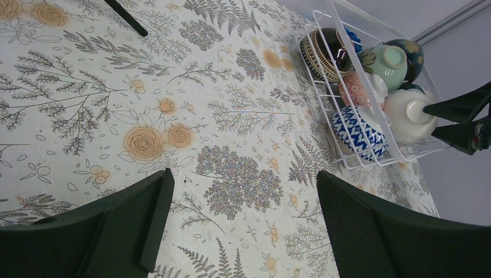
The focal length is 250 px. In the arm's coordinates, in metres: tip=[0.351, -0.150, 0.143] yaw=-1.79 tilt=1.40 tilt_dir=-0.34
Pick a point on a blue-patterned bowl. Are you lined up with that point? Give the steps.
Blue-patterned bowl: at (377, 140)
Where the gripper would land if it went straight down: (166, 212)
Gap right in the image: about 0.304 m
Gap up in the image: about 0.140 m
Image right, in the arm's axes = (cos(yaw), sin(yaw)) = (cos(-1.79), sin(-1.79)) = (-0.217, -0.976)
Image up, in the arm's axes = (-sin(yaw), cos(yaw)) = (0.976, -0.217)
Move = gap right * image right + gap up * image up = 0.304 * (-0.217, -0.976) + 0.140 * (0.976, -0.217) = (0.071, -0.327) m
New position = tip + move = (0.351, -0.150) + (0.071, -0.327) = (0.422, -0.477) m
Length of the move = sqrt(0.071^2 + (-0.327)^2) = 0.335 m
Lined up (within 0.02 m)? 0.335 >= 0.02, so no
